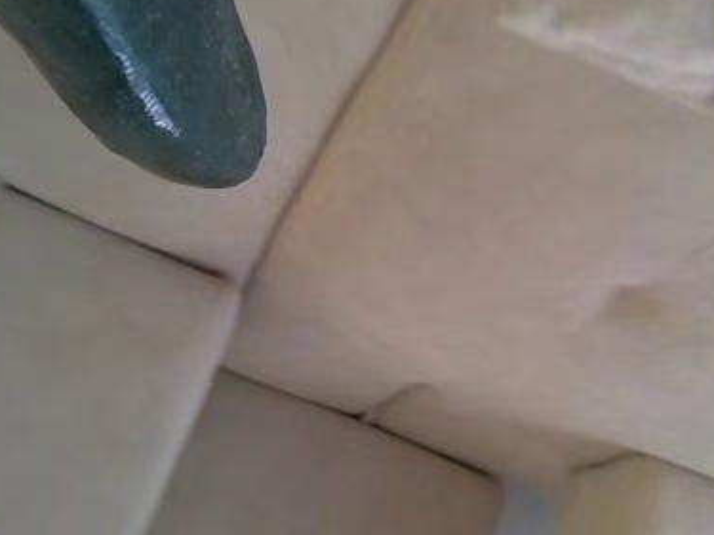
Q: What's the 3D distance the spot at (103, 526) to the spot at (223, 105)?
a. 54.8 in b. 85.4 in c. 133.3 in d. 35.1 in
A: d
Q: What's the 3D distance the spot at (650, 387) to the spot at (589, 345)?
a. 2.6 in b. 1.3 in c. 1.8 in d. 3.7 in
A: d
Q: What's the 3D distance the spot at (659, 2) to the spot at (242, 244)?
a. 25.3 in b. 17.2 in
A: a
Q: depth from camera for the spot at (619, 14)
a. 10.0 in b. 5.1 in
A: a
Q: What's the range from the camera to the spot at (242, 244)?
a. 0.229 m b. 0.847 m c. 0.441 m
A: b
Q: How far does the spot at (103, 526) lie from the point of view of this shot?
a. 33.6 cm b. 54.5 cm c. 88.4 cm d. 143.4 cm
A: c
